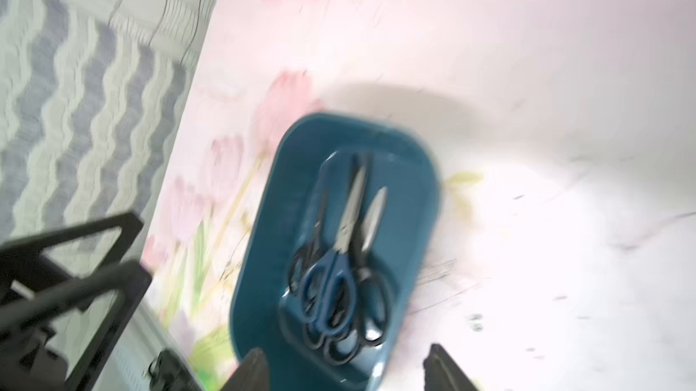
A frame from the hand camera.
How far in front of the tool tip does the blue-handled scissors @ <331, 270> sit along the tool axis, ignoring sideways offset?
6.4 inches
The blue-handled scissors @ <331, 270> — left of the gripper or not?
yes
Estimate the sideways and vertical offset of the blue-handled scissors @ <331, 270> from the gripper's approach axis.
0.5 inches to the left / 3.9 inches down
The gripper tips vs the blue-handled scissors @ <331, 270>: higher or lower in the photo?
lower
